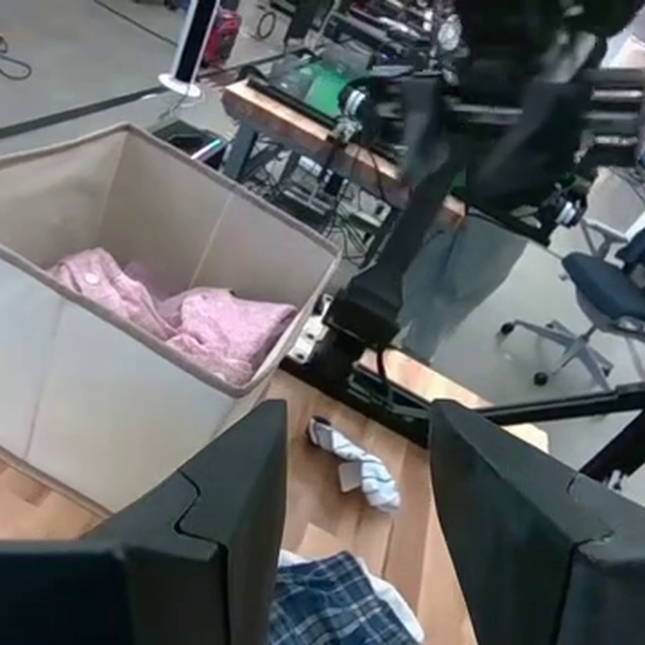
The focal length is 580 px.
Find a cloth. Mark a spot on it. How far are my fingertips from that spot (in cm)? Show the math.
Where the fingertips would meet: at (366, 428), depth ≈ 11.0 cm
Cloth: at (366, 475), depth ≈ 65.9 cm
Ahead = object depth - fingertip depth = 65.9 - 11.0 = 54.9 cm
Right of the fingertips ≈ 5.1 cm
Down from the fingertips ≈ 14.9 cm
Straight-line distance = √(ahead² + right² + down²) = √(54.9² + 5.1² + 14.9²) = 57.1 cm
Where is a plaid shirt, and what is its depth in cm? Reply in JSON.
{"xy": [330, 611], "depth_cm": 46.4}
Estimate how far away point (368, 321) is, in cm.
71.0
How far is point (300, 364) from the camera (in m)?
0.774
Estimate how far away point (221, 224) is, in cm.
69.0
